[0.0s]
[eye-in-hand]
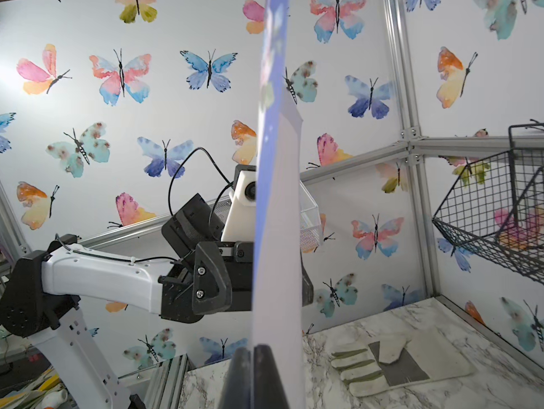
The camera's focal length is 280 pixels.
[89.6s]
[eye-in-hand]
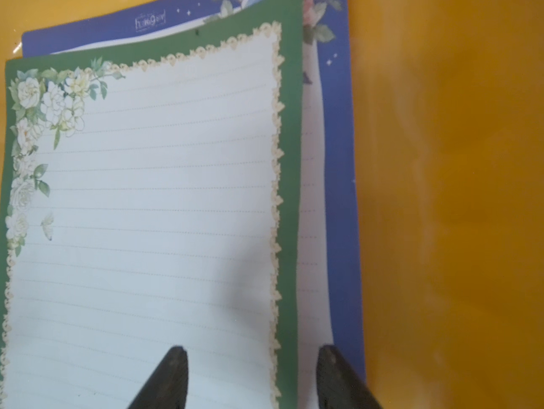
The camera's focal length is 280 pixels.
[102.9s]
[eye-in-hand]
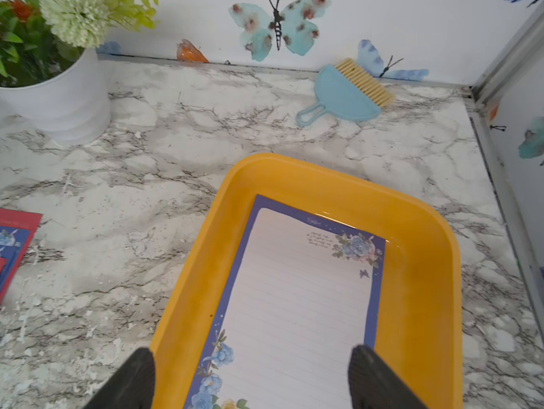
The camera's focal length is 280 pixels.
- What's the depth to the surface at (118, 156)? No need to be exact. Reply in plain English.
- Looks like 38 cm.
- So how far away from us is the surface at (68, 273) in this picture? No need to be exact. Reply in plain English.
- Roughly 30 cm.
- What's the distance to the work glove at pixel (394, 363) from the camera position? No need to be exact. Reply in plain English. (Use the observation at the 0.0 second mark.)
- I'd say 63 cm.
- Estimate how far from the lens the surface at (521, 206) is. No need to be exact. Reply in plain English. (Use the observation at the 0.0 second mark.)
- It's about 52 cm away.
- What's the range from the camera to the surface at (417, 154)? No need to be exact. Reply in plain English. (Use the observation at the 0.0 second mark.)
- Its depth is about 74 cm.
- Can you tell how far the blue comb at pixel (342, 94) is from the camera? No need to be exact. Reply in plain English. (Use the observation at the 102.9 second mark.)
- Close to 46 cm.
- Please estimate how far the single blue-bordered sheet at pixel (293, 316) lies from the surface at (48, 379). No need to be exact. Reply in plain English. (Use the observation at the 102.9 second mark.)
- The distance is about 26 cm.
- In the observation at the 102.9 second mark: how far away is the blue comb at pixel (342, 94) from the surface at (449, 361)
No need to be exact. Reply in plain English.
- Straight line: 35 cm.
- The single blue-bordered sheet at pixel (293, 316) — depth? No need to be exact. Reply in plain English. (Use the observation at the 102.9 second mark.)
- It's roughly 31 cm from the lens.
